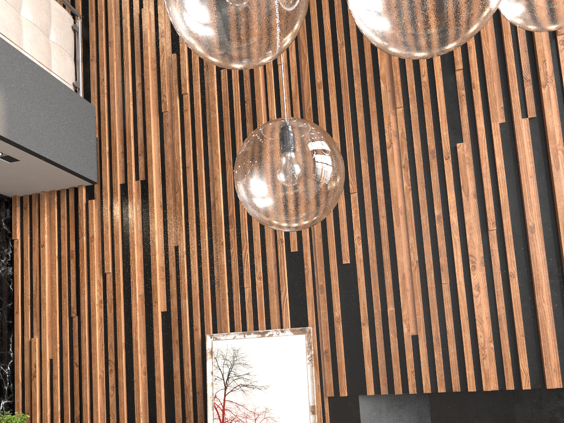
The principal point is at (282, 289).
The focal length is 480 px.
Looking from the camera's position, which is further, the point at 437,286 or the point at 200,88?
the point at 200,88

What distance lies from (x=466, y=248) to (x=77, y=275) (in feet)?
9.01

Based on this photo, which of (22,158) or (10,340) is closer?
(22,158)

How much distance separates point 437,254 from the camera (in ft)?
9.80

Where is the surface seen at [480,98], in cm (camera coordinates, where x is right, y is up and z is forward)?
(122, 118, 298)

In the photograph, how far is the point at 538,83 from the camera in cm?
293

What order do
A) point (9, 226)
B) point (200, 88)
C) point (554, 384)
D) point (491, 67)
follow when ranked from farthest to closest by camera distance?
point (9, 226) > point (200, 88) > point (491, 67) > point (554, 384)

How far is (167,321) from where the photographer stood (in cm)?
340

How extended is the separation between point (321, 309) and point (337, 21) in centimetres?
194

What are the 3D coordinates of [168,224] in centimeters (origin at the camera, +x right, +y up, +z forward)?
(-81, 47, 345)

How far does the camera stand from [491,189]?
9.56 ft

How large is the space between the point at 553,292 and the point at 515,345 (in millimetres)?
377

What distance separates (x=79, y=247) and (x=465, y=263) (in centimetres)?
274

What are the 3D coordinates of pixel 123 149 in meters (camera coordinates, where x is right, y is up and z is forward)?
(-1.19, 1.05, 3.61)

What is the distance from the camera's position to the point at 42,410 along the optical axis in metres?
3.59

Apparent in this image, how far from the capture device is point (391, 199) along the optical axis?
3088mm

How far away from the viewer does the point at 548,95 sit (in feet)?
9.42

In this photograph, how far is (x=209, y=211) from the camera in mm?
3394

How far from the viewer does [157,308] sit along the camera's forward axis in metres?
3.38

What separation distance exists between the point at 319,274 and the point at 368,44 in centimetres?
156

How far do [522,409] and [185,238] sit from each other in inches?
101

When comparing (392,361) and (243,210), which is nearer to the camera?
(392,361)

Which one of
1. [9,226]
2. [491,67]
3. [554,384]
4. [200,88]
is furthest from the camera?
[9,226]
